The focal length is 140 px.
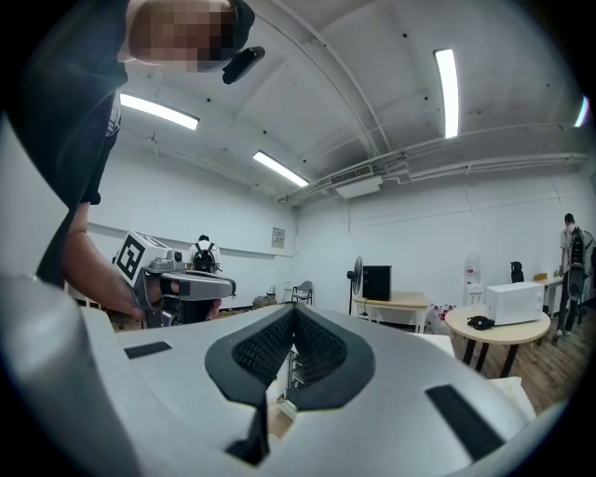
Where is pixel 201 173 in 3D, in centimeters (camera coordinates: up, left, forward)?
(140.8, 213.9, 259.6)

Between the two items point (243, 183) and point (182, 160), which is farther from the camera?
point (243, 183)

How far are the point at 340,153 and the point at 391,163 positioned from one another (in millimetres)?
1034

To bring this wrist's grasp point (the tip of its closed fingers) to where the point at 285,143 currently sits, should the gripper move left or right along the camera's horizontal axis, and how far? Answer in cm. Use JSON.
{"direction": "left", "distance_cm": 24.4}

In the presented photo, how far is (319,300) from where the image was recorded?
11.328ft

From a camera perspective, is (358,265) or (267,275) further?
(267,275)

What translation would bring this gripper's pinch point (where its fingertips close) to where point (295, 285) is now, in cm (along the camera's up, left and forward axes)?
(-137.5, 8.4, 396.4)

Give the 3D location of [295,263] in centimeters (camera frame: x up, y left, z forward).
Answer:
(-78.0, 9.4, 424.6)

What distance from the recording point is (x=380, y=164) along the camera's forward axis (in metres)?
2.36

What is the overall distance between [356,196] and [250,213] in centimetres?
262.7

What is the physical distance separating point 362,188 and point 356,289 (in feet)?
6.80

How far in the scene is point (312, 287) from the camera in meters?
3.64

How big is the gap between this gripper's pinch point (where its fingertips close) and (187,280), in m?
0.16

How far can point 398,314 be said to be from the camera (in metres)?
2.21

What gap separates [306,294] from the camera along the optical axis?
3.41m

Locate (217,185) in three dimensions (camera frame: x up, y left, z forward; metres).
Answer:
(1.181, 1.853, 2.856)

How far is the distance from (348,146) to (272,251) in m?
3.08

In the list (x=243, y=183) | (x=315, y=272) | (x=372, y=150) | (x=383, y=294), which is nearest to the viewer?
(x=383, y=294)

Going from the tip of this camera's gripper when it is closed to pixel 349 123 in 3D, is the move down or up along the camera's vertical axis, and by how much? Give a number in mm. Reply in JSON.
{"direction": "up", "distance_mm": 1949}

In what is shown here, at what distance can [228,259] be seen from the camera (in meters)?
3.00

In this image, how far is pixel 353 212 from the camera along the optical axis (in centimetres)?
332.3

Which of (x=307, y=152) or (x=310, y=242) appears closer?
(x=307, y=152)

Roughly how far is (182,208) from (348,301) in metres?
4.08

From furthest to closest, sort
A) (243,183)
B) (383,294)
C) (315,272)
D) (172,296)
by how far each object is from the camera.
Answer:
(315,272), (243,183), (383,294), (172,296)

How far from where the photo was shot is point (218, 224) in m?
2.85

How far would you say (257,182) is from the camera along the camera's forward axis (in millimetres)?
3175

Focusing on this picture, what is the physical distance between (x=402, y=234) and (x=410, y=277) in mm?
866
